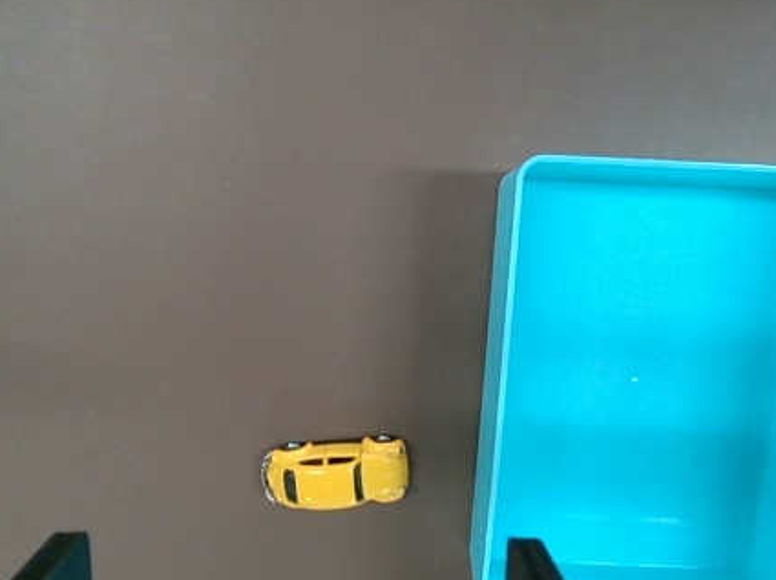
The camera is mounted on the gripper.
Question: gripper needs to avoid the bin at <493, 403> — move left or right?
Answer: left

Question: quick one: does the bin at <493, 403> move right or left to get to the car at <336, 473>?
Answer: left

